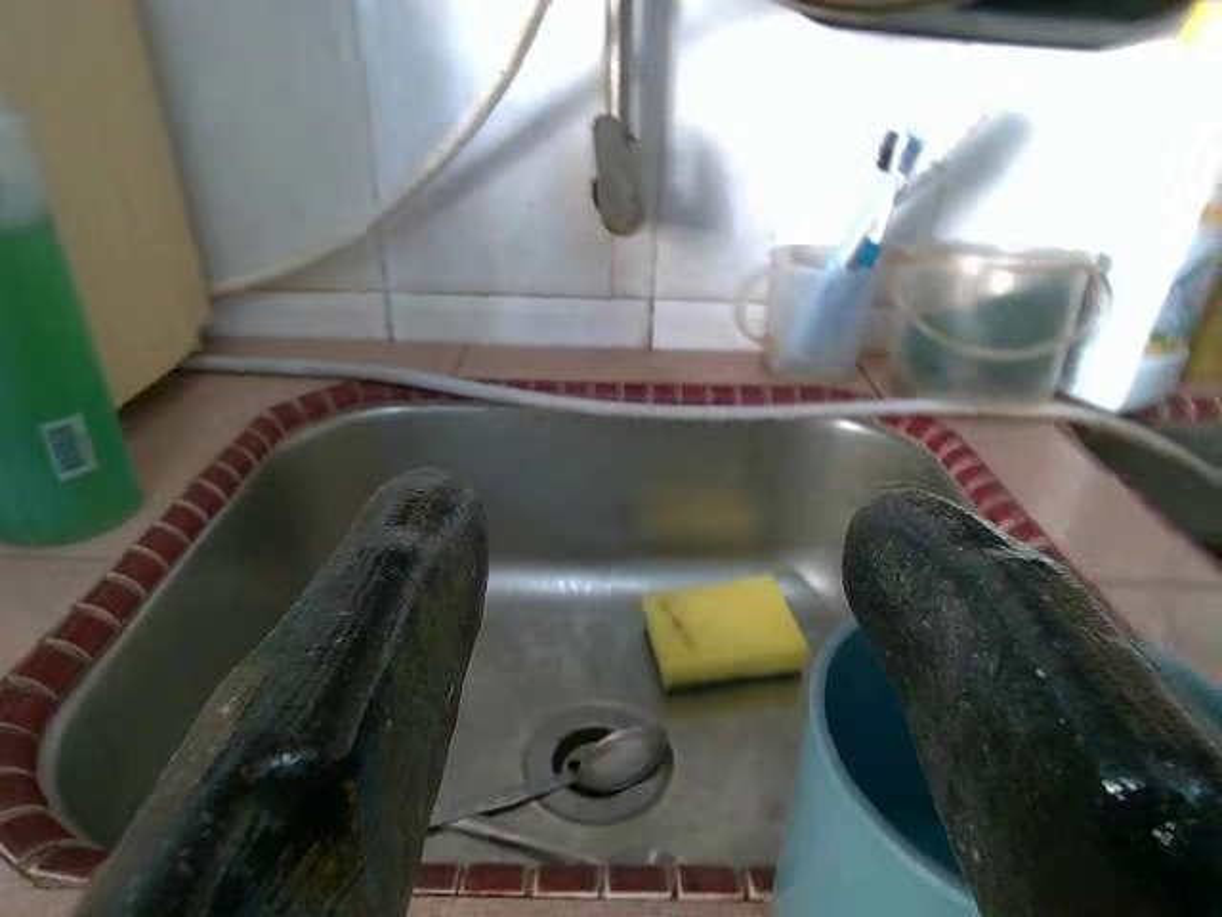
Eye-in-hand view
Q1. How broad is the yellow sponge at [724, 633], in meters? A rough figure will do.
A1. 0.10 m.

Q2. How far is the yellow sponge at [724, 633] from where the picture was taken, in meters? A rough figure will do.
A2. 0.49 m.

